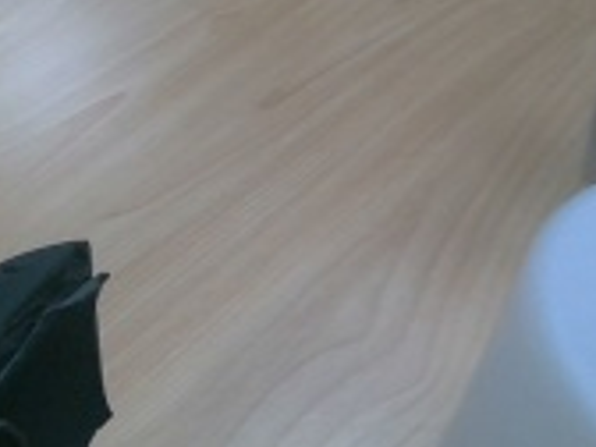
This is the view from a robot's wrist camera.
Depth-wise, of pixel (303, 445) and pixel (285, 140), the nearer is pixel (303, 445).
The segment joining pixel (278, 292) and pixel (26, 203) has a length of 10.7 centimeters.
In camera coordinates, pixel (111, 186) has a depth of 31.6 centimeters.
